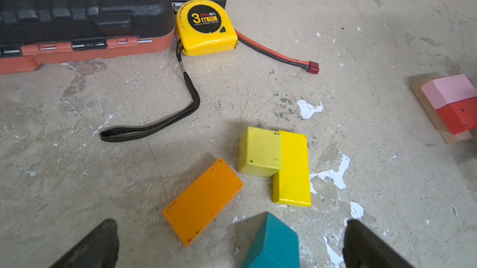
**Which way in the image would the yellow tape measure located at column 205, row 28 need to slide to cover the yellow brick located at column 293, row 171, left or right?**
right

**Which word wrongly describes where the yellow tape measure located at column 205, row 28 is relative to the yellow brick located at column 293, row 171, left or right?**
right

